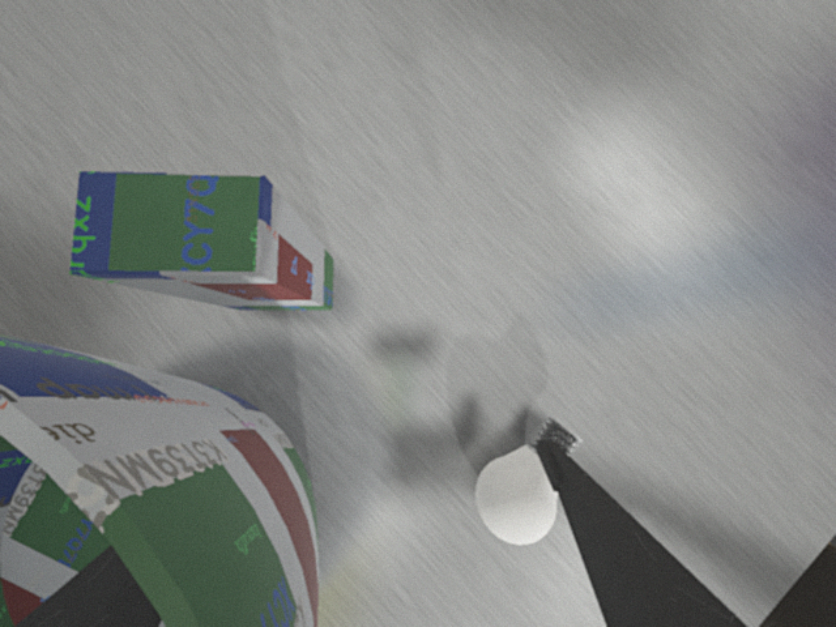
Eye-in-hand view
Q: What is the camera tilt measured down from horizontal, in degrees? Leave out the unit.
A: 84
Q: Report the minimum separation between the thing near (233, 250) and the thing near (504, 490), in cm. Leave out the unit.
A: 9.8
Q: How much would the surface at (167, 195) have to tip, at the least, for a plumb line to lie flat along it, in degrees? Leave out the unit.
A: 90
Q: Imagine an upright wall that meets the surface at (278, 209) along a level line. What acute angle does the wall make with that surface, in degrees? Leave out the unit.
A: 0
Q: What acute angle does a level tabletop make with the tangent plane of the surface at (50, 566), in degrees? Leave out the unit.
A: 0
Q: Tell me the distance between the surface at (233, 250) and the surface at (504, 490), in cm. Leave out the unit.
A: 12.5
